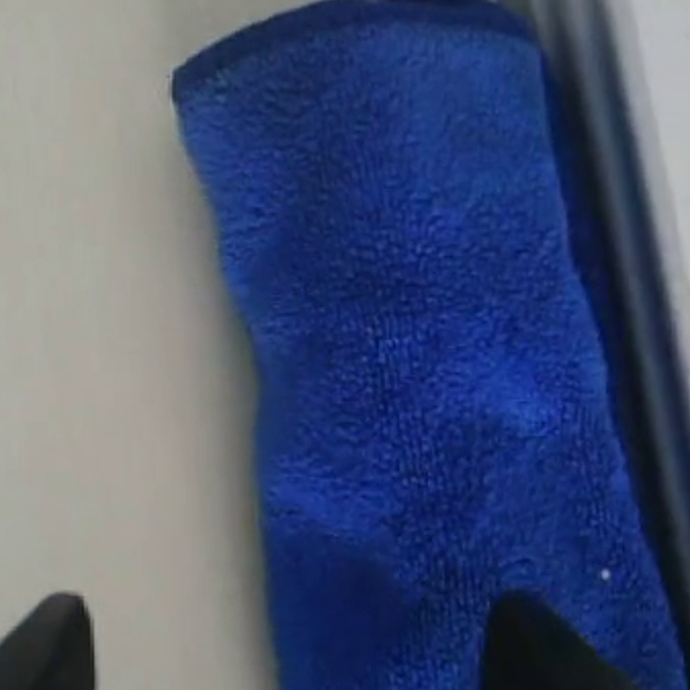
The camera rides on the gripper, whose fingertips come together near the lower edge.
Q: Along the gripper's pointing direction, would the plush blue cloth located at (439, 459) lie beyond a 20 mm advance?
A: Yes
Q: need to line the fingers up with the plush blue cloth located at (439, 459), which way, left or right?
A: Right
